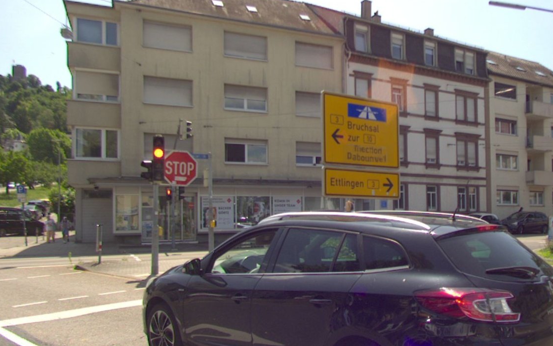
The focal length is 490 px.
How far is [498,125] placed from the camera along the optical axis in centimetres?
3725

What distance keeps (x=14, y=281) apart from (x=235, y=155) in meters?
21.8

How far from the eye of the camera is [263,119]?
96.1ft

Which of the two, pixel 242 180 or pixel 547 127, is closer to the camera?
pixel 242 180

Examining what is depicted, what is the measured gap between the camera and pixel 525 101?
126ft

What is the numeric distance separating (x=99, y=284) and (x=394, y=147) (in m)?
7.17

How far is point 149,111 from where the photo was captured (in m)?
27.6

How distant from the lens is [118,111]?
27.9 m

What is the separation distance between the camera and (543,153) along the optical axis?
3902cm

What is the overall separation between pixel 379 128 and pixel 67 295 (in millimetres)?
6598

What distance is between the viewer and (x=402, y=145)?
8.88m

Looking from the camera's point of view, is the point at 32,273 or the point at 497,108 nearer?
the point at 32,273

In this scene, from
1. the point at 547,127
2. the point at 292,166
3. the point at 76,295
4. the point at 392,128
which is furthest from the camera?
the point at 547,127

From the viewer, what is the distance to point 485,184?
35.7 metres

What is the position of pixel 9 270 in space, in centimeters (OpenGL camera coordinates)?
(-747, -272, -1505)

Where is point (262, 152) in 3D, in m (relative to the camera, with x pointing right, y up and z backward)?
(-0.78, 1.24, -32.66)

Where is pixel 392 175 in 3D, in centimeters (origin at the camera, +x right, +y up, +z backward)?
(210, -3, -875)

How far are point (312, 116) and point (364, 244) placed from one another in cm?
2738

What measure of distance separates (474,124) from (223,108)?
18846 mm

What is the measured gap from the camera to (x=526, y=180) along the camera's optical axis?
37725 millimetres

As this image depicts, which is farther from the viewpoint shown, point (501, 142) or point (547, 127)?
point (547, 127)

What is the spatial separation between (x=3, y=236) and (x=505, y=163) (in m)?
33.6

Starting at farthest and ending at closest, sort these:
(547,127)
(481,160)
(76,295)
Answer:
(547,127) → (481,160) → (76,295)
